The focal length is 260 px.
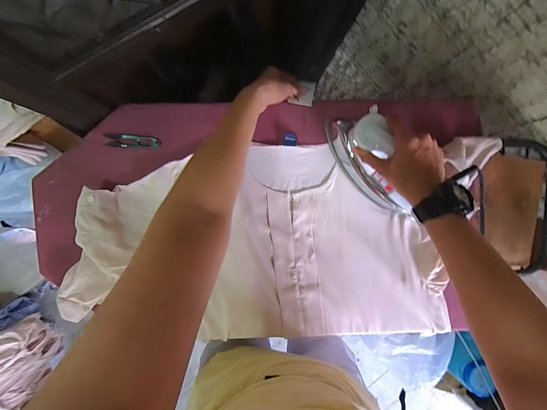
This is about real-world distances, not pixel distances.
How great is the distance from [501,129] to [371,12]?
0.429 meters

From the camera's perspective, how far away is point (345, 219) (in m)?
0.501

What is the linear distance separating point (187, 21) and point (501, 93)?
2.136 ft

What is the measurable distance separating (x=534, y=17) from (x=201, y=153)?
0.578 metres

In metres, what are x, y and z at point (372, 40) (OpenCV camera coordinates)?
(0.281, -0.468, 0.726)

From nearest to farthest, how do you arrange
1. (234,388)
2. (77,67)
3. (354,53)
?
1. (77,67)
2. (234,388)
3. (354,53)

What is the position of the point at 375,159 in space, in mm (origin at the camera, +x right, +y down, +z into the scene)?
(160, -71, 399)

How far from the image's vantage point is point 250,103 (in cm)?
36.6

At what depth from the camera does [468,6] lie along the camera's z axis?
48.3cm

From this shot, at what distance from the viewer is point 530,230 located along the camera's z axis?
0.544 m

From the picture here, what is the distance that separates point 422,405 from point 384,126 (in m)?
1.717

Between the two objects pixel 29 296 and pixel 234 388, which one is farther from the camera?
pixel 29 296

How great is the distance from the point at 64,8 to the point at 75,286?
43.5 cm

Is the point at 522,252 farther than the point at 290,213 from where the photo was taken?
Yes

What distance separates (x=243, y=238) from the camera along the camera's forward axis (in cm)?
49.5

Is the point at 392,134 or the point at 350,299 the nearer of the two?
the point at 392,134

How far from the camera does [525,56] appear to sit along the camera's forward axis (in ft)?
1.511

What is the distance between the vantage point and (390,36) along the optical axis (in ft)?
2.207

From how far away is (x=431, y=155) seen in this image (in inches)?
13.78

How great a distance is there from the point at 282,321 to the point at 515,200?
550 mm

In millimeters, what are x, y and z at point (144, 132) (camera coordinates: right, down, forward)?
(-235, -132, 466)

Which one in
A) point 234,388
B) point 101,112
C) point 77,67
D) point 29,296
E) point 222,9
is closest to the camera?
point 77,67

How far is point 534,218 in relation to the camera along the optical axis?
0.542 meters
